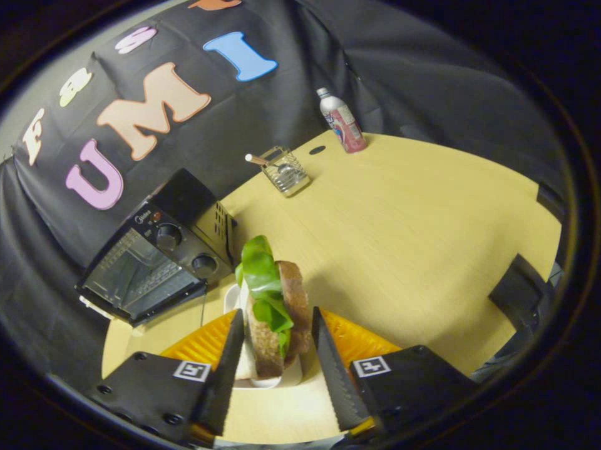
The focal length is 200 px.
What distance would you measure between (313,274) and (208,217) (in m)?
0.216

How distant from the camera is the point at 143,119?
0.451 m

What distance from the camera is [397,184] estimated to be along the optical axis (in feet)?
0.981

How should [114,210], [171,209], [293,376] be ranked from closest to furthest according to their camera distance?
1. [293,376]
2. [171,209]
3. [114,210]

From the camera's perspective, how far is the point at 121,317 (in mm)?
269

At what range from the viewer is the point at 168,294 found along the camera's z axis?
298mm

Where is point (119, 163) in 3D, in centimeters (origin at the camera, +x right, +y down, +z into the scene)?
(-65.6, -28.0, 50.3)

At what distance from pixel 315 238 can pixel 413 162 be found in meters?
0.245

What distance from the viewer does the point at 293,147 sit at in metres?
0.710

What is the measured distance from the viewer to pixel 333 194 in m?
0.361

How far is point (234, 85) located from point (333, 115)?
418 millimetres

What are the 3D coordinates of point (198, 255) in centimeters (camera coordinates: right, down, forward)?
(-14.5, 4.9, 26.4)

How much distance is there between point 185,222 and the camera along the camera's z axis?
25.2 centimetres

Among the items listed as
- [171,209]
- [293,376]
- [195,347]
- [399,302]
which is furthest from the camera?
[171,209]

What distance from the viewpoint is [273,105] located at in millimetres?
599

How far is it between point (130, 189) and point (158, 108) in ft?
1.228

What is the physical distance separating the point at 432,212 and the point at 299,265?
0.641ft

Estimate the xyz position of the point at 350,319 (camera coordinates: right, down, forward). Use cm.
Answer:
(5.1, 10.4, 17.7)

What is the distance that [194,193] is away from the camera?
0.352 meters

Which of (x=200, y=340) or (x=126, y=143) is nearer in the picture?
(x=200, y=340)

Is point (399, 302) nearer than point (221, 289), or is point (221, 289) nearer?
point (399, 302)

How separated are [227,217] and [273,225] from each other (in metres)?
0.147
